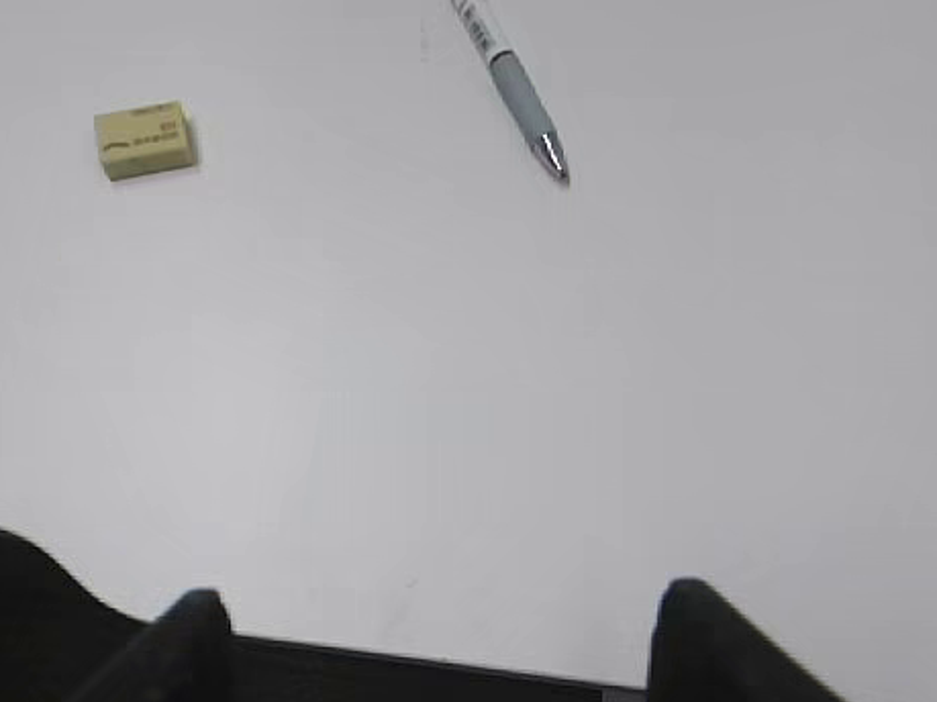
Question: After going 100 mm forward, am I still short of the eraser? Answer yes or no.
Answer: Yes

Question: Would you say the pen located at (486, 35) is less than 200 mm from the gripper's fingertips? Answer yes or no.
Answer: No

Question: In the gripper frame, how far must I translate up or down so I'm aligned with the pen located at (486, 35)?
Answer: Up by 59 mm

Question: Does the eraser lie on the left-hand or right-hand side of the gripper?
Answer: Left

